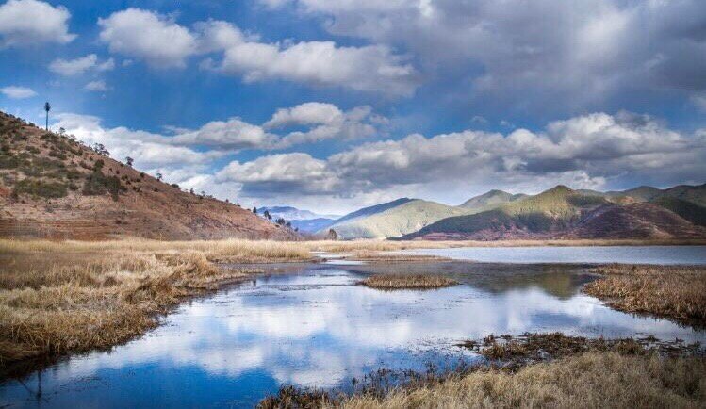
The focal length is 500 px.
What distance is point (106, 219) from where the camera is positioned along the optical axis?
76.8m

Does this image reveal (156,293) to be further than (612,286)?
No

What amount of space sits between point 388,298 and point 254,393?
19.3 metres

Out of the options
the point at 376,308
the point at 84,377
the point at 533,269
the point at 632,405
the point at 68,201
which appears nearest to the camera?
the point at 632,405

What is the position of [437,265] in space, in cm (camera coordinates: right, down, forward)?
(1054, 755, 6225)

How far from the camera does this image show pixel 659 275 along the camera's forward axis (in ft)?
128

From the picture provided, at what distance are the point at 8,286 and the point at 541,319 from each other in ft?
84.8

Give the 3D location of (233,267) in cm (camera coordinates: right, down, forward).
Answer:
(-1324, 693, 5541)

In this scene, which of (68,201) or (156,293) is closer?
(156,293)

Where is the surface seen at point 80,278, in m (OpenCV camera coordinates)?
(-14.69, 3.99, 27.02)

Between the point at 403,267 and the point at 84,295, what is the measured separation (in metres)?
39.5

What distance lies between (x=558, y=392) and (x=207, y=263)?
39.4 metres

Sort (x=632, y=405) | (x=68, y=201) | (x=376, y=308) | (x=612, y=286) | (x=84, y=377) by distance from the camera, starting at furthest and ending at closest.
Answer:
(x=68, y=201) > (x=612, y=286) > (x=376, y=308) > (x=84, y=377) > (x=632, y=405)

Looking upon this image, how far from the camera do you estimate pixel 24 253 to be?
3978 centimetres

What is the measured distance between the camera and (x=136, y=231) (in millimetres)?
79000

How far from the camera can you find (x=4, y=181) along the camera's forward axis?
240 feet

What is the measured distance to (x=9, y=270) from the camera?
2698cm

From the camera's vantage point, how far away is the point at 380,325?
2281 cm

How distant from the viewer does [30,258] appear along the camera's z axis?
35.0 m

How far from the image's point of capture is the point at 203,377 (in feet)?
49.1

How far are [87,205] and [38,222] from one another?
1004 centimetres

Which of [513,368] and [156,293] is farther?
[156,293]

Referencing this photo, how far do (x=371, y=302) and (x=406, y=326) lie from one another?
7.40m
